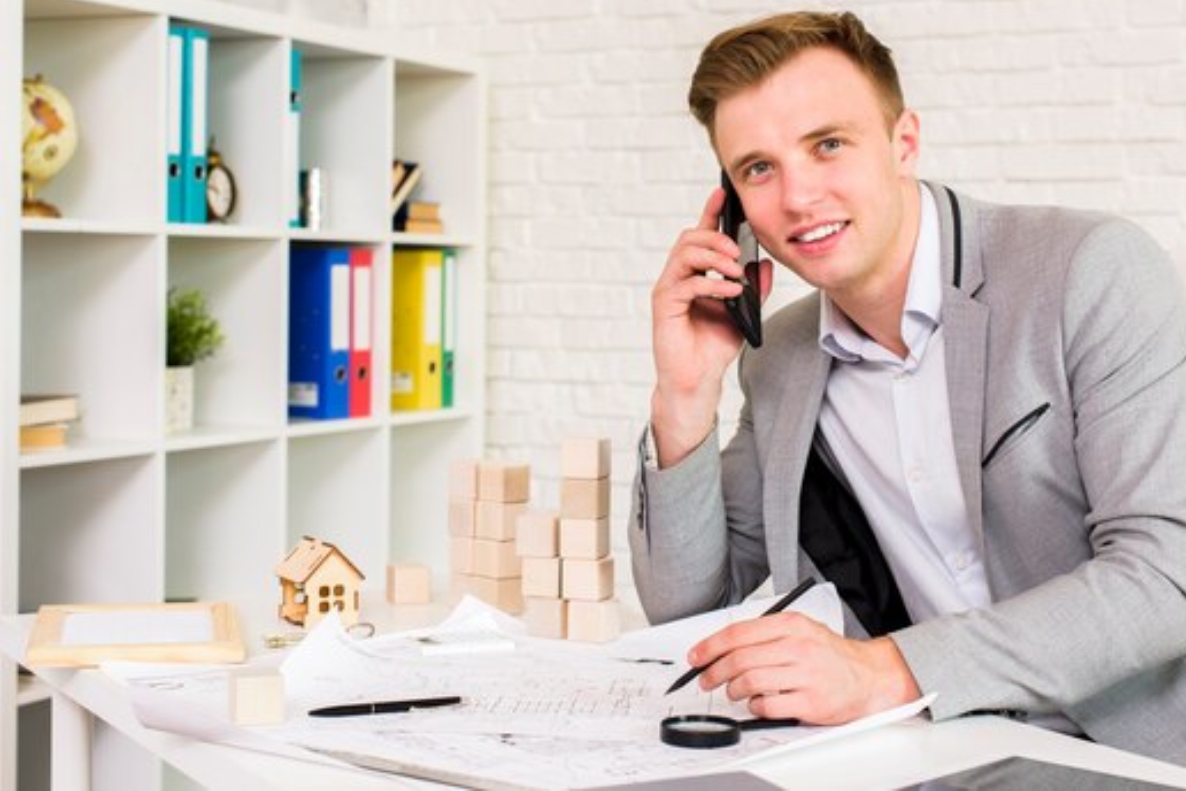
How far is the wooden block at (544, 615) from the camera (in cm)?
177.7
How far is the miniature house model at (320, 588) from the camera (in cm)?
181.1
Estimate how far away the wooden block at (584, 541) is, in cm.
182.5
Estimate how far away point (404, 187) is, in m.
3.698
